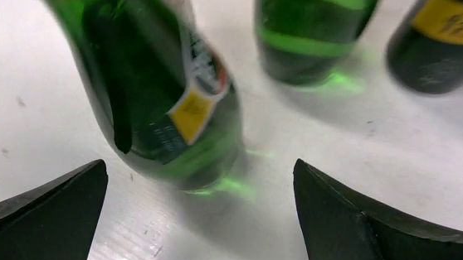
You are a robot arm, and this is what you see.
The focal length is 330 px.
1. How much distance separates the camera from the green bottle at pixel x=163, y=98? No need to be exact. Don't use digits.
Four inches.
